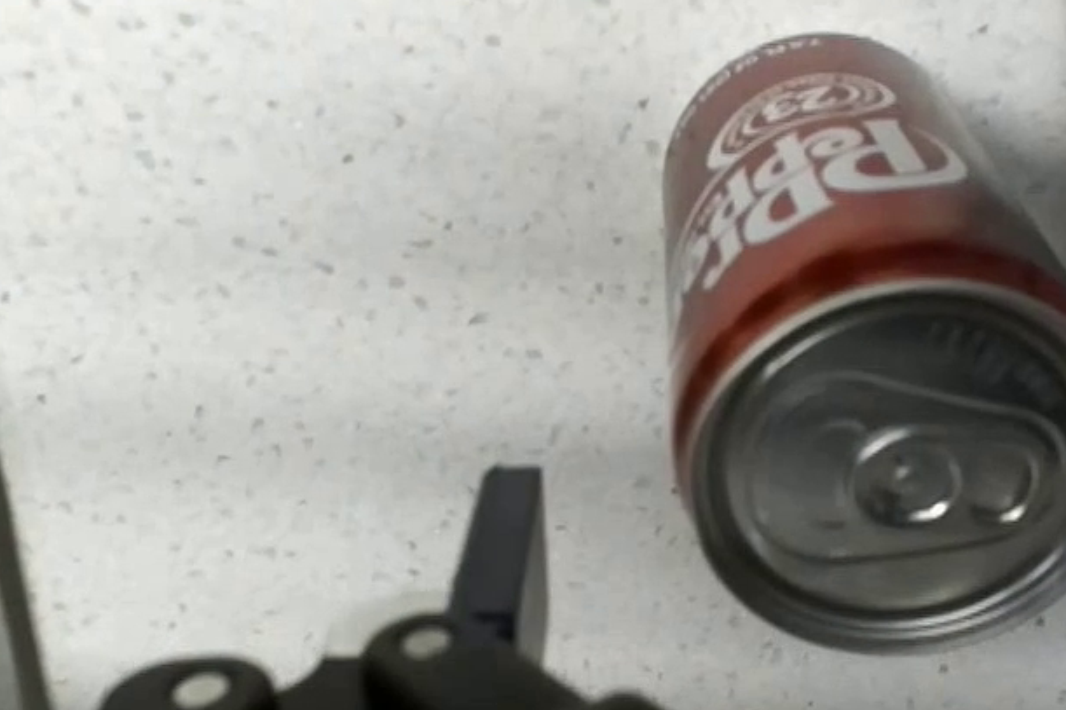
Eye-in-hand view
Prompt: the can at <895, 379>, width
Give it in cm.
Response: 4.9 cm wide.

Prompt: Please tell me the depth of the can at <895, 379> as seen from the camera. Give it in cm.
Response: Approximately 14.6 cm.

